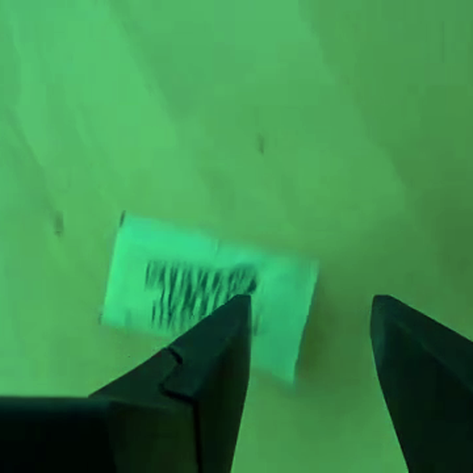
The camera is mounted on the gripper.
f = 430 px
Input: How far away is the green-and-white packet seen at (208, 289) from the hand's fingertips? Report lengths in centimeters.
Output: 3.0
